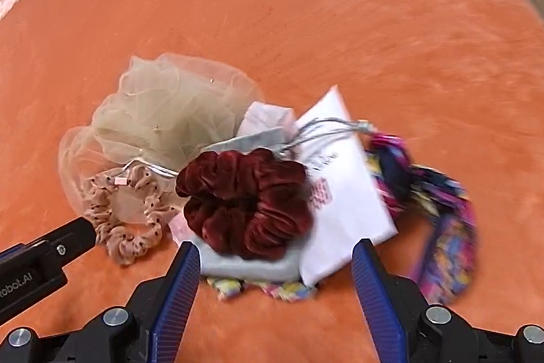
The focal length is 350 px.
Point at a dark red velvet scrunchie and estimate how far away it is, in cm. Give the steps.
Pixel: (246, 208)
Opposite edges: (242, 152), (247, 260)
Apparent span = sqrt((247 - 242)**2 + (260 - 152)**2) = 108 px
True span ~ 6.4 cm
Distance from the camera = focal length * true span / apparent span = 350 * 6.4 / 108 = 20.7 cm
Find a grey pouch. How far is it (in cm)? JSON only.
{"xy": [246, 263], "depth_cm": 20.1}
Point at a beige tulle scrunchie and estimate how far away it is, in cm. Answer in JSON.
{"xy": [174, 108], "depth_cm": 22.6}
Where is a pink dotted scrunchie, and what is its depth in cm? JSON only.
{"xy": [124, 213], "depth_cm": 24.9}
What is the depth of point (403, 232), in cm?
19.8
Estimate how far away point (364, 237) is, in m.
0.161
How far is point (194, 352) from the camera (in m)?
0.189
